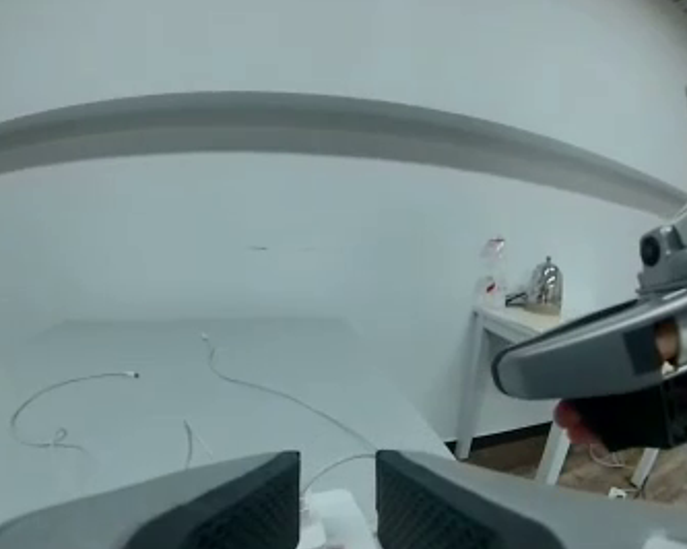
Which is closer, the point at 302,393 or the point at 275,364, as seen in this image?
the point at 302,393

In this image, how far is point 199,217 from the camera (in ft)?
3.583

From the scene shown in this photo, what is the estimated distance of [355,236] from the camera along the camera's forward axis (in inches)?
46.33

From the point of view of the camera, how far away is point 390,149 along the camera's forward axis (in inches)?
45.77

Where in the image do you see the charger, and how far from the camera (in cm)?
(331, 541), 20.7 cm

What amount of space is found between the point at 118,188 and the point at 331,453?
1216 mm

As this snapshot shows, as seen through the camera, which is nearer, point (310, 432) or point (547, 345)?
point (547, 345)

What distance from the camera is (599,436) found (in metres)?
0.133

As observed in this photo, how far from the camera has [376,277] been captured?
1204 mm

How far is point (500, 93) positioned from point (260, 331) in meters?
1.224

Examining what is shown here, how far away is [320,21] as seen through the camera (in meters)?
0.935

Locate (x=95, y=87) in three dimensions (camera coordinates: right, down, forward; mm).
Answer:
(-848, -671, 843)

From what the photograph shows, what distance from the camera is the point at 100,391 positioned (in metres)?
0.483

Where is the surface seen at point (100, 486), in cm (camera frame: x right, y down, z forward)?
(-29.5, 24.6, 26.5)

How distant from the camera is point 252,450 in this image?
1.217 ft

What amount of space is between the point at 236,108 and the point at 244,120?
0.179 feet

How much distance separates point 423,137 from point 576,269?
0.996 metres

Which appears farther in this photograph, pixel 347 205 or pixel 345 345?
pixel 347 205
